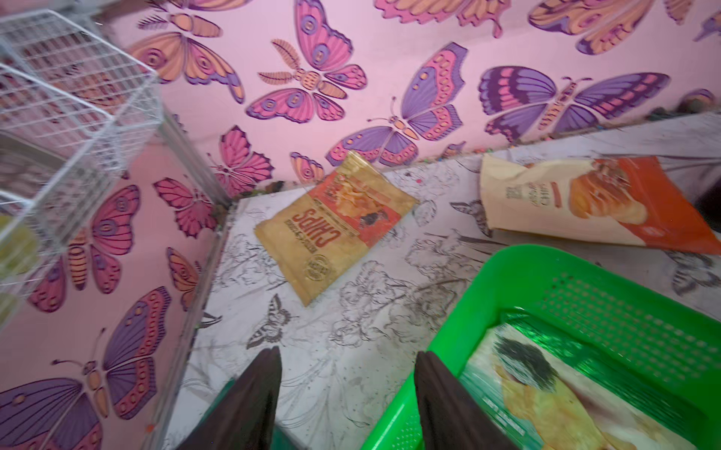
(1) Given the gripper's current pointing direction, how far ahead of the fingertips is the tan CHIPS bag at pixel 324,231?
Solution: Around 369 mm.
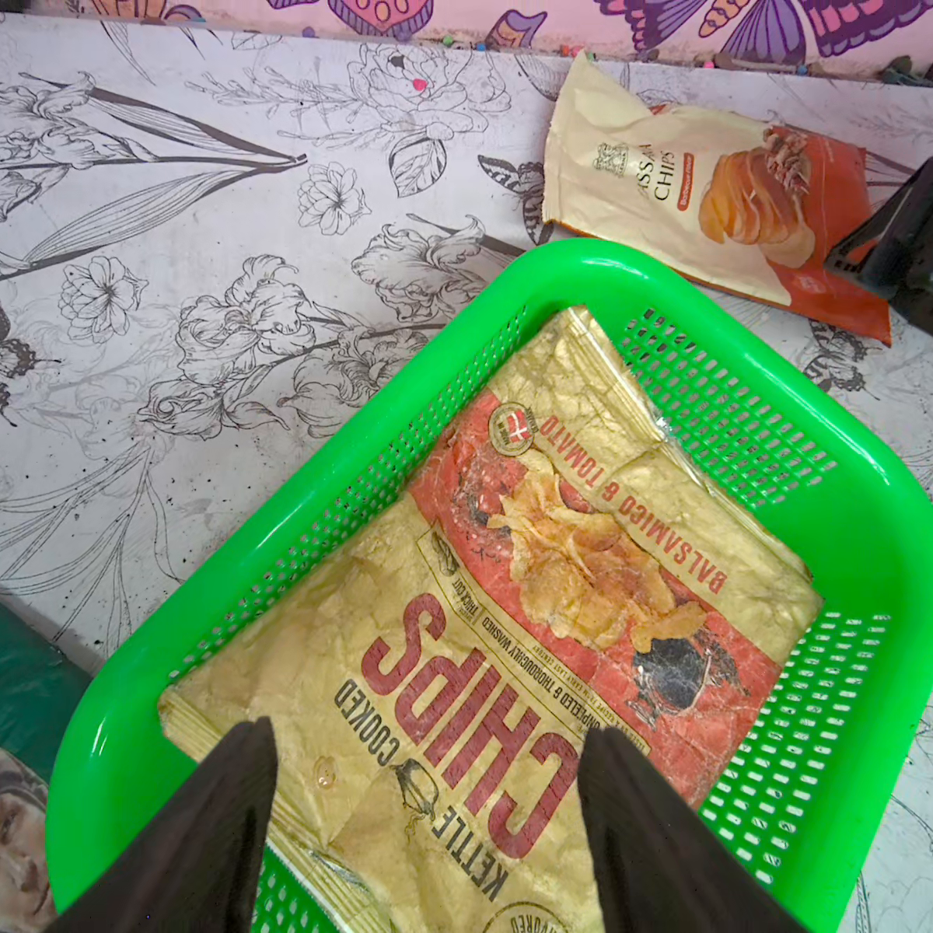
(2) Given the gripper's current pointing direction, how far ahead of the fingertips is the basket at pixel 794,805?
Solution: Around 78 mm.
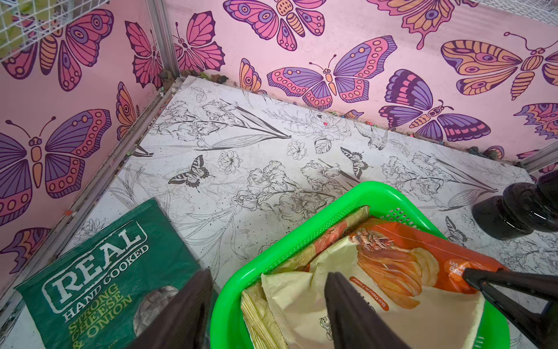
(3) Given the gripper's current pointing direction, how far ahead of the fingertips is the cream-and-orange bag at pixel 404,267?
Solution: Around 114 mm.
